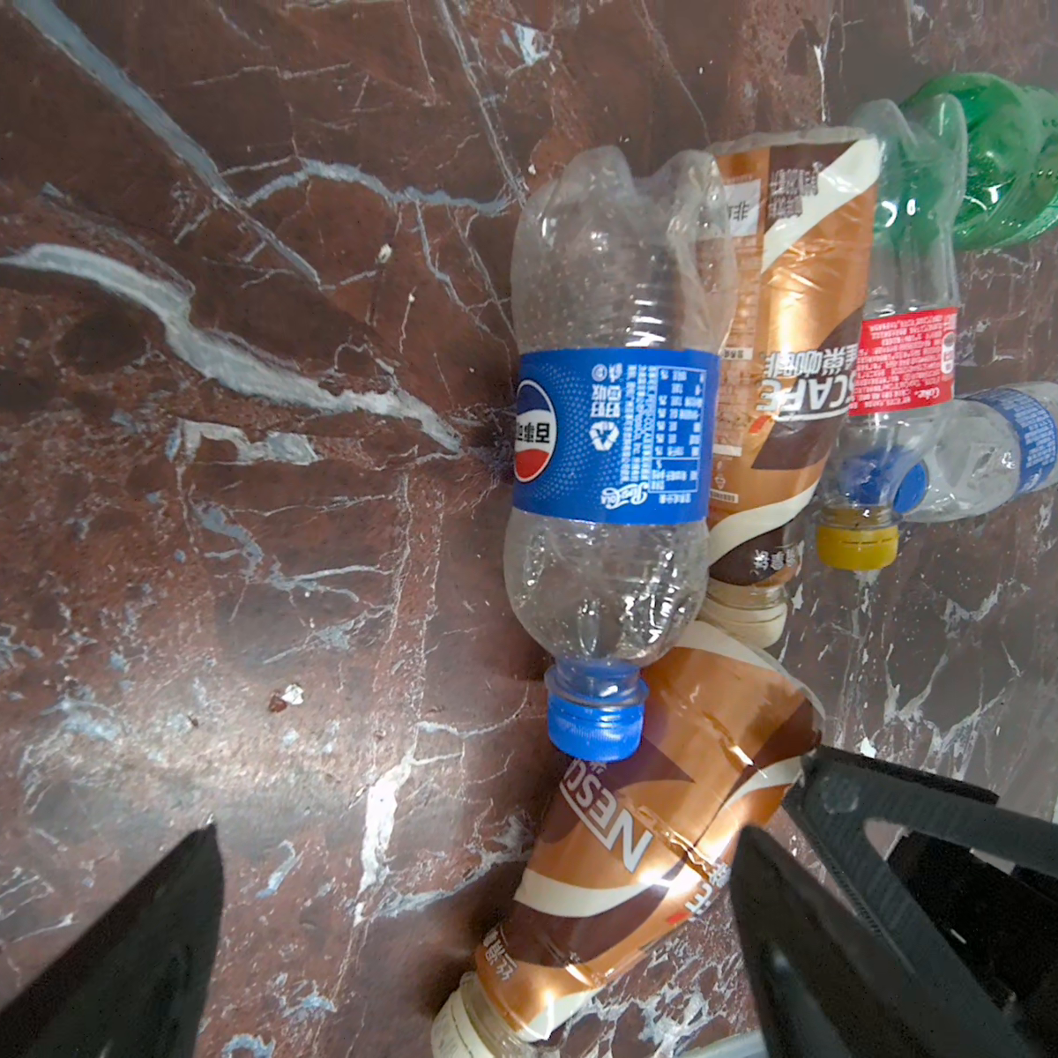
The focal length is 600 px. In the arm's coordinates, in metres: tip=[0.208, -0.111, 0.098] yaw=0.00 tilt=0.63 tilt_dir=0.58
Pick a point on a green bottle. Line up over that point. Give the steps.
Green bottle: at (1034, 130)
Going straight down, the gripper lands at: (303, 677)
Gap right in the image ≈ 0.272 m
Gap up in the image ≈ 0.176 m
Image right, in the arm's axes = (cos(yaw), sin(yaw)) = (cos(0.00), sin(0.00)) = (1.000, 0.000)
Image up, in the arm's axes = (-sin(yaw), cos(yaw)) = (0.000, 1.000)
Move = gap right × image right + gap up × image up = 0.272 × (1.000, 0.000) + 0.176 × (0.000, 1.000) = (0.272, 0.176) m
Target = tip + move = (0.208, -0.111) + (0.272, 0.176) = (0.480, 0.065) m
Length of the move = √(0.272² + 0.176²) = 0.324 m
Lined up before moving (within 0.02 m)? 0.324 ≥ 0.02, so no
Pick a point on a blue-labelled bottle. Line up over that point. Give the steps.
Blue-labelled bottle: at (622, 248)
Going straight down, the gripper lands at: (303, 677)
Gap right in the image ≈ 0.065 m
Gap up in the image ≈ 0.106 m
Image right, in the arm's axes = (cos(yaw), sin(yaw)) = (cos(0.00), sin(0.00)) = (1.000, 0.000)
Image up, in the arm's axes = (-sin(yaw), cos(yaw)) = (0.000, 1.000)
Move = gap right × image right + gap up × image up = 0.065 × (1.000, 0.000) + 0.106 × (0.000, 1.000) = (0.065, 0.106) m
Target = tip + move = (0.208, -0.111) + (0.065, 0.106) = (0.273, -0.005) m
Length of the move = √(0.065² + 0.106²) = 0.124 m
Lined up before moving (within 0.02 m)? 0.124 ≥ 0.02, so no
